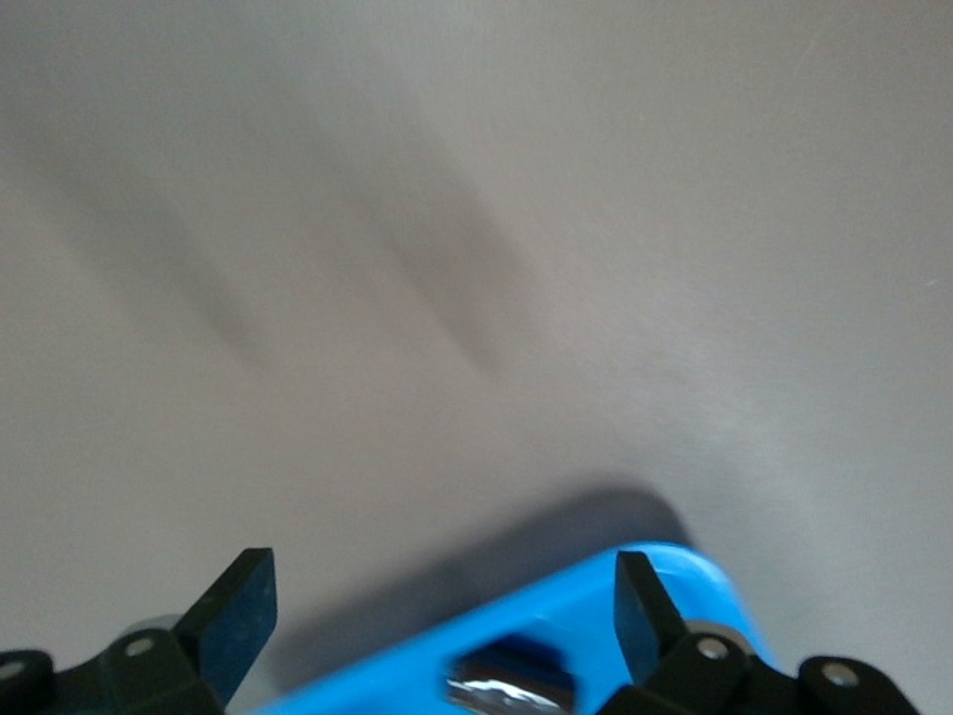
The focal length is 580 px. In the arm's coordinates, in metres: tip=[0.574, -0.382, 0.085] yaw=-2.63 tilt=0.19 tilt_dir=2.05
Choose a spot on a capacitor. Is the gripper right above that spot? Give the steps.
Capacitor: at (514, 678)
Going straight down, the gripper lands at: (458, 449)
Error right in the image ≈ 0.024 m
Error up in the image ≈ -0.106 m
Image right, in the arm's axes = (cos(yaw), sin(yaw)) = (cos(-2.63), sin(-2.63)) = (-0.872, -0.490)
Image up, in the arm's axes = (-sin(yaw), cos(yaw)) = (0.490, -0.872)
Move = error right * image right + error up * image up = 0.024 * (-0.872, -0.490) + (-0.106) * (0.490, -0.872) = (-0.073, 0.081) m
New position = tip + move = (0.574, -0.382) + (-0.073, 0.081) = (0.501, -0.301) m
Length of the move = sqrt((-0.073)^2 + 0.081^2) = 0.109 m
Lined up (within 0.02 m)? 0.109 >= 0.02, so no
